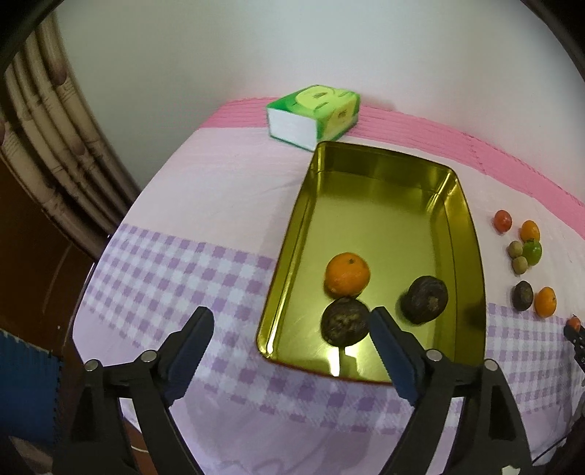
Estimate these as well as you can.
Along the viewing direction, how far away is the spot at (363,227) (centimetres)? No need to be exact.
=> 23 cm
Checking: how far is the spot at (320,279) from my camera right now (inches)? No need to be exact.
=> 8 in
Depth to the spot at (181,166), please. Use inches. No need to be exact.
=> 13 in
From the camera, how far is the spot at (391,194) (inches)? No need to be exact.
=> 10 in
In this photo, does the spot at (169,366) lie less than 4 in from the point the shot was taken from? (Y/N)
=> Y
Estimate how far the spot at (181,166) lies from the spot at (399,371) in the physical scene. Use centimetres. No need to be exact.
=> 38 cm
